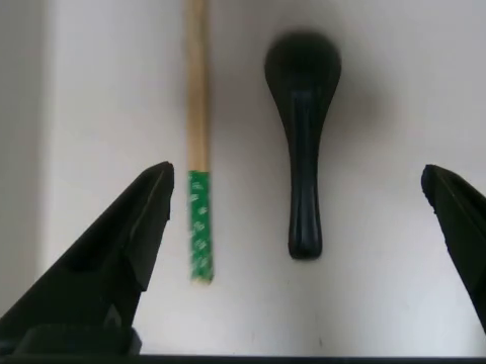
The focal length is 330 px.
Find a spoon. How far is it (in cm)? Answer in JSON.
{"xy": [301, 152], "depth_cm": 21.3}
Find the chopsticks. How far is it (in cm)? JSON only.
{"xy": [196, 152], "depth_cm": 23.1}
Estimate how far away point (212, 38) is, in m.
0.22
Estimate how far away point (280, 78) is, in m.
0.21
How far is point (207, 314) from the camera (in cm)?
23.4
